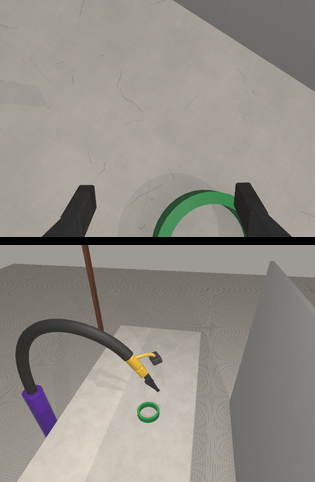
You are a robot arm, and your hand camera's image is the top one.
Query: Depth comparison between the spot at pixel 101,195 and the spot at pixel 206,73: which is farther?
(1) the spot at pixel 101,195
(2) the spot at pixel 206,73
Result: (2)
Query: Please compute the straight-line distance between the spot at pixel 101,195 and the spot at pixel 204,178.
(1) 9 centimeters
(2) 14 centimeters
Result: (1)
Query: The spot at pixel 204,178 — depth?
(1) 41 centimeters
(2) 22 centimeters
Result: (2)
Query: Could you estimate how far the spot at pixel 210,1 is from the camera?
(1) 256 centimeters
(2) 512 centimeters
(3) 128 centimeters
(4) 64 centimeters
Result: (4)
Query: Range to the spot at pixel 277,8?
(1) 115 centimeters
(2) 55 centimeters
(3) 241 centimeters
(4) 26 centimeters
Result: (2)
Query: Which one is more in the foreground, the spot at pixel 44,212 or the spot at pixel 276,50?
(1) the spot at pixel 276,50
(2) the spot at pixel 44,212
Result: (2)
